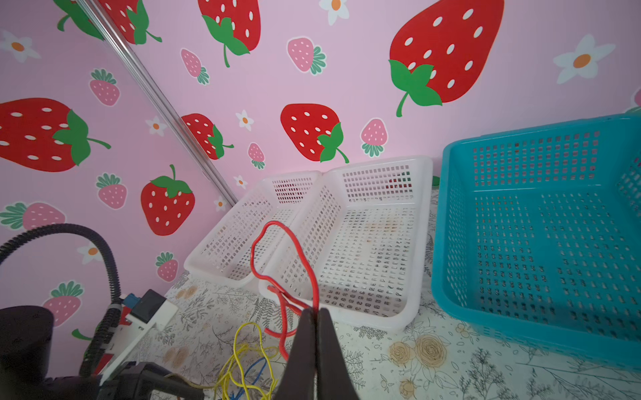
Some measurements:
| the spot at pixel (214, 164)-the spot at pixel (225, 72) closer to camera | the spot at pixel (225, 72) |
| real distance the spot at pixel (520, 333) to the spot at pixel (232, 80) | 28.7 inches |
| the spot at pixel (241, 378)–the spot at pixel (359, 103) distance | 22.3 inches |
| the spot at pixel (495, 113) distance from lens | 17.0 inches |
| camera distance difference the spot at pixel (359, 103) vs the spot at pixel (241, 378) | 5.6 inches |
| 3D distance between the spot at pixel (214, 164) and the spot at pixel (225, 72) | 14.5 inches |
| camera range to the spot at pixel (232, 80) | 24.7 inches |
